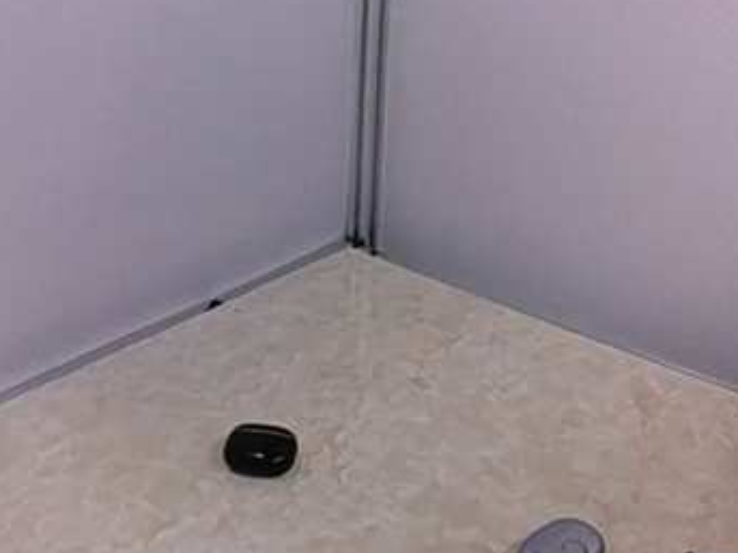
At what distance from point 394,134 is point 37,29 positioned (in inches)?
18.85

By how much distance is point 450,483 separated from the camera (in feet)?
1.814

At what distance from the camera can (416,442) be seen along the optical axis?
23.49 inches

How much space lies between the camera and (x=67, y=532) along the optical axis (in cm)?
48.2

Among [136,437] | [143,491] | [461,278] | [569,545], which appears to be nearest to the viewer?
[569,545]

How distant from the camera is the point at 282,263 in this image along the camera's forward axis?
90.7 centimetres

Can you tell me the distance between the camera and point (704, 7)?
64.2 cm

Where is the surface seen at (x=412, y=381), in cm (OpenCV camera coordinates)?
(3.8, 9.4, 67.5)

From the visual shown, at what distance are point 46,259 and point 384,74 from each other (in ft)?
1.537

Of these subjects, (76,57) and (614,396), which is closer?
(76,57)

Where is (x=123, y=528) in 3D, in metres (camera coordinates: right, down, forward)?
(-0.171, 0.175, 0.492)

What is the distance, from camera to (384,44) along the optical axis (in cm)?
89.2

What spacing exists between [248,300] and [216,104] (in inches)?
8.11

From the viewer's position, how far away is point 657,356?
79.7cm

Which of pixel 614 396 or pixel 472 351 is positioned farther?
pixel 472 351

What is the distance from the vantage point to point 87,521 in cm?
49.3

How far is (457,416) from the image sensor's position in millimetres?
631

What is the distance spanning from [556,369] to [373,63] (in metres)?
0.434

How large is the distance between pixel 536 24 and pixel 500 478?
0.474 metres

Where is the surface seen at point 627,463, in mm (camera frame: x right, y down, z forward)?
(205, 152, 573)

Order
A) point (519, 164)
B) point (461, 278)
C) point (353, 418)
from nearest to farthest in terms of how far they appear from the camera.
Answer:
1. point (353, 418)
2. point (519, 164)
3. point (461, 278)

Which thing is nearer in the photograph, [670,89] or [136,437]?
[136,437]

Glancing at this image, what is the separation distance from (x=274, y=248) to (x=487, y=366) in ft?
1.016
